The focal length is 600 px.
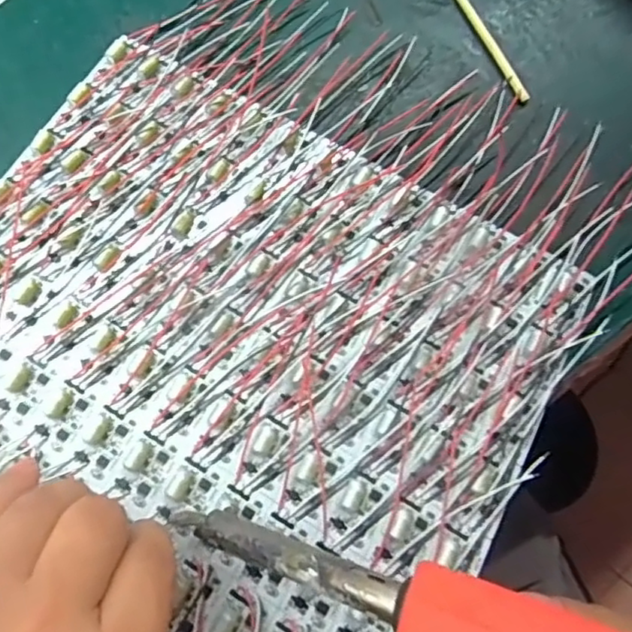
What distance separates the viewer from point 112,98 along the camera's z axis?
31.1 cm

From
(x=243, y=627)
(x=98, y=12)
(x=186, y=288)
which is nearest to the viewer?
(x=243, y=627)

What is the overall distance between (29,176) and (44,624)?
211 millimetres

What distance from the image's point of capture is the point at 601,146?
0.340 metres

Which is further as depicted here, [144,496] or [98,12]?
[98,12]

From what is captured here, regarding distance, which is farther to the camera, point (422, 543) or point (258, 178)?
point (258, 178)

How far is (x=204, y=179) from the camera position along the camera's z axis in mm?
307

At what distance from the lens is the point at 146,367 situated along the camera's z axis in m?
0.280

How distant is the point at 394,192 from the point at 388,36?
10.3 cm

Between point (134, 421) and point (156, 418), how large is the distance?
0.010m

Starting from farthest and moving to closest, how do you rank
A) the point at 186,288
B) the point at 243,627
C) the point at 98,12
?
the point at 98,12
the point at 186,288
the point at 243,627

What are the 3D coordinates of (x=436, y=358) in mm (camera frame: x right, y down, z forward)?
(56, 19, 300)

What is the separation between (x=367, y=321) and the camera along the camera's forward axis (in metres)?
0.302

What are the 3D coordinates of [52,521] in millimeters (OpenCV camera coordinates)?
(-92, 71, 209)

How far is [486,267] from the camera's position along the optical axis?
12.40 inches

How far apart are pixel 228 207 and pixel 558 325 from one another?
0.572 feet

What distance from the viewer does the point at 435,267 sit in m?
0.310

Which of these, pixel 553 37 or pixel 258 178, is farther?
pixel 553 37

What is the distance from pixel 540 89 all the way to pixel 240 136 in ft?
0.572

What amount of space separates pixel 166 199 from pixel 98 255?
0.148 feet

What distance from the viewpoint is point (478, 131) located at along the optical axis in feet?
1.103

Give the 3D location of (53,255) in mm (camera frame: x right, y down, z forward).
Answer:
(-132, -31, 287)

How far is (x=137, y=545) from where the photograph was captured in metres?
0.214
